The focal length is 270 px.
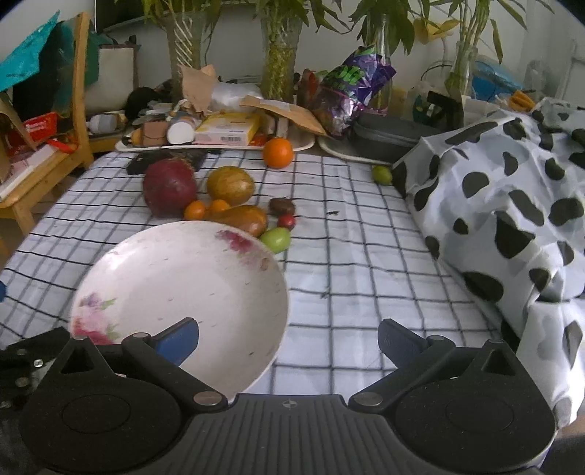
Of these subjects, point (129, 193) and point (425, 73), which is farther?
point (425, 73)

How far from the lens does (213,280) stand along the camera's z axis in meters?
0.259

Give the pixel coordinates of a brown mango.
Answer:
[246,219]

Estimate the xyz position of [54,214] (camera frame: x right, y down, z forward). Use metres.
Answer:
(-0.389, -0.066, 0.327)

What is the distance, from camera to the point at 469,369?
0.060 meters

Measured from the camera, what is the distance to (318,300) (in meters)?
0.257

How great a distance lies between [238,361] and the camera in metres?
0.199

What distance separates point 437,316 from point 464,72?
63.0 centimetres

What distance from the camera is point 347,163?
0.466 meters

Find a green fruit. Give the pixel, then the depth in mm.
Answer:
(275, 239), 287 mm

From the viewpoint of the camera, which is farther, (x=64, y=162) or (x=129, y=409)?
(x=64, y=162)

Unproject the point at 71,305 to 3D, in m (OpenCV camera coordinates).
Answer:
(-0.234, 0.055, 0.222)

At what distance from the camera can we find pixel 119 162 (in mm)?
441

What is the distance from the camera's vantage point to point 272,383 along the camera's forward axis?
19.7cm

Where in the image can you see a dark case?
[388,132]

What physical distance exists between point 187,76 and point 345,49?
2.313 ft

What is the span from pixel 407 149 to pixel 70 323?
0.519 meters

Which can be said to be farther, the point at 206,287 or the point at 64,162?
the point at 64,162

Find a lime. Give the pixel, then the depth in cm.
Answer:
(382,174), 41.6 cm

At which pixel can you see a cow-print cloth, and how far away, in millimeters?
[512, 204], 274 millimeters

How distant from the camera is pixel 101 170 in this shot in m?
0.422

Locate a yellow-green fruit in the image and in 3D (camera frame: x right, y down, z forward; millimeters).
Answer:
[229,184], at (-72, -86, 324)

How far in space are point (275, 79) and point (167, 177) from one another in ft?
1.256
